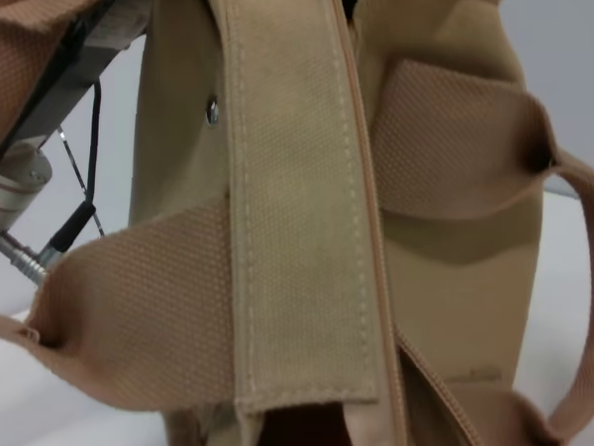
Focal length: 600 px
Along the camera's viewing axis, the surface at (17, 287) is 69 cm out.
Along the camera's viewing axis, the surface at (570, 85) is 55 cm out.
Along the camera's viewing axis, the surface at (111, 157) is 67 cm out.
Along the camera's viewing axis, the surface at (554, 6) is 53 cm out.
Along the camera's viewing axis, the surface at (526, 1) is 55 cm out.
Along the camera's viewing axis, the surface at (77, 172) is 64 cm out.
